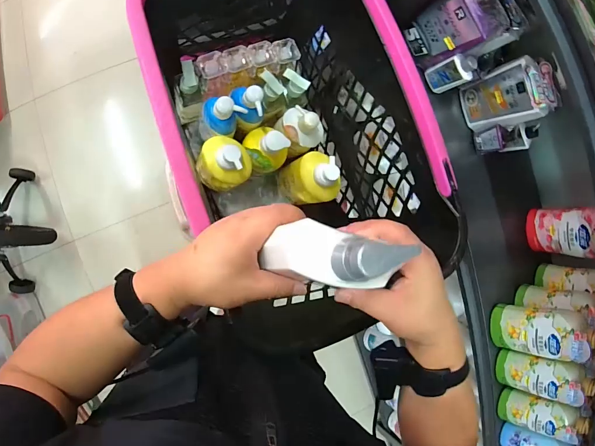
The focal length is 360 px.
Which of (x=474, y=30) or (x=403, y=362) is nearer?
(x=403, y=362)

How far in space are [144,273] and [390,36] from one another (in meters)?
0.462

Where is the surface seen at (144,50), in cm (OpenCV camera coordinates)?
(-18.1, -20.7, 36.8)

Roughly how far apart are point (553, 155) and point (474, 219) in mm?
278

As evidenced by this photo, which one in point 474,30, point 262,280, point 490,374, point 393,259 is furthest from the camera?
point 490,374

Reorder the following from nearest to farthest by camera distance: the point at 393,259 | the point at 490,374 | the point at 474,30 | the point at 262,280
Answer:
1. the point at 393,259
2. the point at 262,280
3. the point at 474,30
4. the point at 490,374

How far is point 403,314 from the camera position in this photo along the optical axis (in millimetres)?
308

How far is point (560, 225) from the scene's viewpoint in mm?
586

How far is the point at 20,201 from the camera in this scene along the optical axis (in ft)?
3.368

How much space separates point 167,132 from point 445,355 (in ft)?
1.254

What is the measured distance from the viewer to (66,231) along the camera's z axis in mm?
1089

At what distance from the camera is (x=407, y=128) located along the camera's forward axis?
0.529 m

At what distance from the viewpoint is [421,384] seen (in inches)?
13.32

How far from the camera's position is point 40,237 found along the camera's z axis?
36.61 inches

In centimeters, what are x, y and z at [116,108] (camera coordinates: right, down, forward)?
(-88.4, -55.7, 154.1)

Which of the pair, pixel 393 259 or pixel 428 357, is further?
pixel 428 357

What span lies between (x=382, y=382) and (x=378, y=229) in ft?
0.569

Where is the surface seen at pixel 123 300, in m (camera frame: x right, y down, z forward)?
(-0.157, 0.072, 0.295)

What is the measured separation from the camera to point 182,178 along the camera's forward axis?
0.386m

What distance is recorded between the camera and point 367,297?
311mm

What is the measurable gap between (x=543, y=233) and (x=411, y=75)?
449 millimetres

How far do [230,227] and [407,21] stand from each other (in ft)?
1.614

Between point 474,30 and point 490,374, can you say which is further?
point 490,374
